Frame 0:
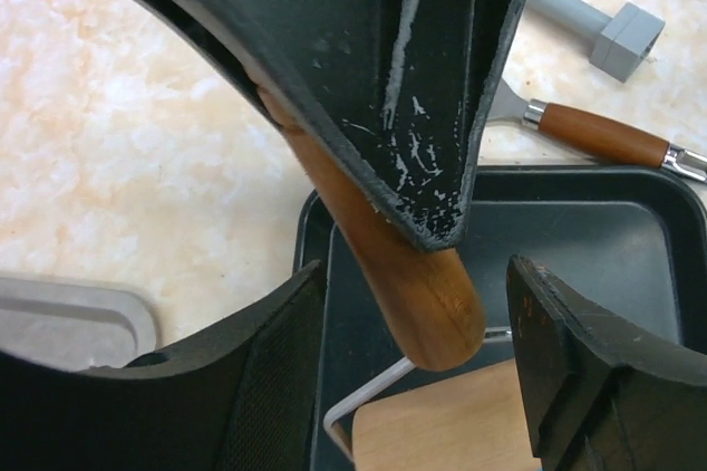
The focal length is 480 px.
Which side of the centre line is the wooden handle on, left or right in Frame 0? right
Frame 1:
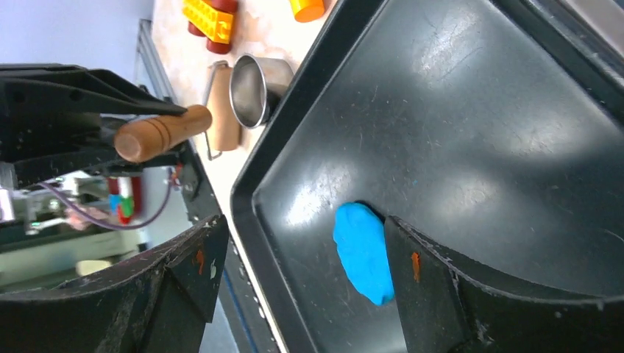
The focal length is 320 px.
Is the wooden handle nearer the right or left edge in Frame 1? left
